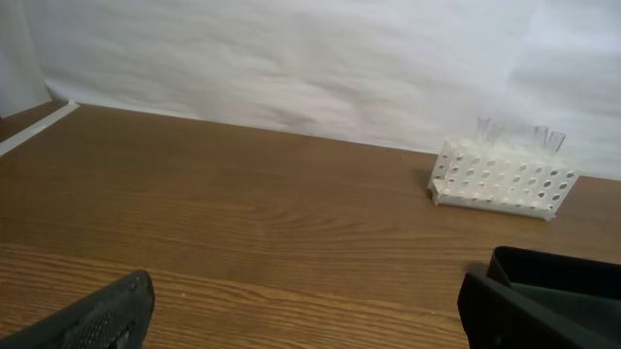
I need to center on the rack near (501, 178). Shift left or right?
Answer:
Right
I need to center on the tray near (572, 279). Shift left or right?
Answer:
Right
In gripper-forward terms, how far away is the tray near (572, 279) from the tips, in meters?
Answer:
0.19 m
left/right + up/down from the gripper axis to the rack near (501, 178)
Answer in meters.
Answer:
Right: 0.27 m, then down: 0.12 m
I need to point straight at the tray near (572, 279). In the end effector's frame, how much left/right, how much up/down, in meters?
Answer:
Right: 0.28 m, then down: 0.17 m
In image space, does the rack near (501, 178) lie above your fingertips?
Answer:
Yes
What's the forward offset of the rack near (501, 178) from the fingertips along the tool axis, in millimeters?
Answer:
329 mm
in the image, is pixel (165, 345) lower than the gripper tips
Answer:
Yes
